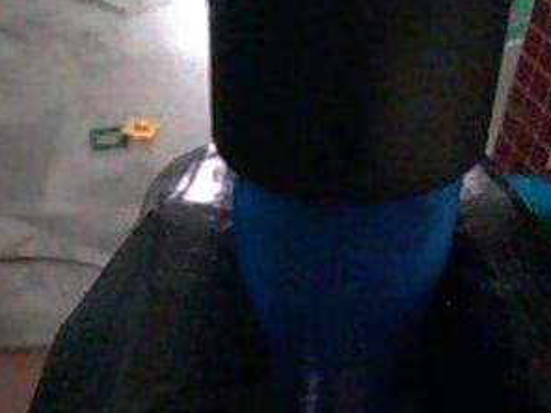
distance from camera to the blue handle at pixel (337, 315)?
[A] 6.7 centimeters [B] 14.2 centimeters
[A]
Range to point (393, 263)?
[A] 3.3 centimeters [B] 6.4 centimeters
[B]
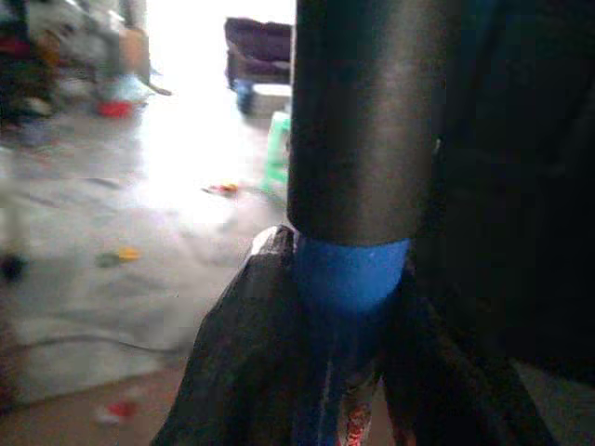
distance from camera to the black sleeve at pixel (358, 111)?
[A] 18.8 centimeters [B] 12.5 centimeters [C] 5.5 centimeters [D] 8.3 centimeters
[C]
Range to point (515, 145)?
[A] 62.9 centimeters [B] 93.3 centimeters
[B]
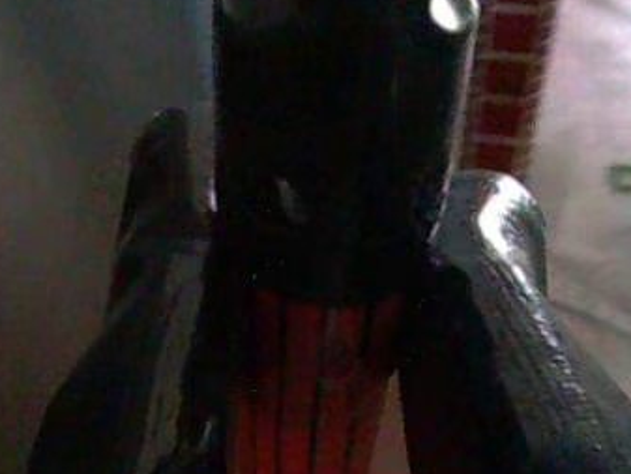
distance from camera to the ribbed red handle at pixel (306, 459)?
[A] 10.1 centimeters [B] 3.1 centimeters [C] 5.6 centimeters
[A]
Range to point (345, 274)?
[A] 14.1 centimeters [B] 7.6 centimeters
[B]
